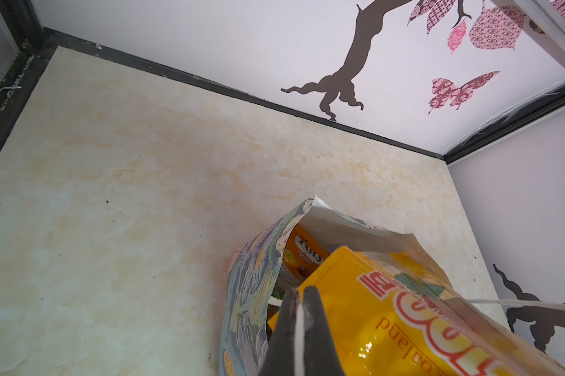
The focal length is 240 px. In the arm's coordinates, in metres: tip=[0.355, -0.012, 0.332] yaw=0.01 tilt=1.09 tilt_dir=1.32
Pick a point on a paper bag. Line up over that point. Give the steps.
Paper bag: pixel (249, 298)
Where the gripper would land: (196, 324)
Offset right in the picture ≈ 0.006 m
Offset up in the picture ≈ 0.011 m
Picture right, in the arm's axes = (cos(yaw), sin(yaw)) = (cos(0.01), sin(0.01)) = (1.000, 0.010)
Picture up, in the arm's axes = (-sin(yaw), cos(yaw)) = (-0.010, 1.000)
Move = offset right · picture right + offset up · picture up = 0.006 · (1.000, 0.010) + 0.011 · (-0.010, 1.000) = (0.006, 0.011) m
Target = tip + move = (0.355, -0.012) + (0.006, 0.011) = (0.361, -0.001) m
Length of the move = √(0.006² + 0.011²) = 0.013 m
Lined up to begin with (within 0.02 m)? 0.013 < 0.02, so yes
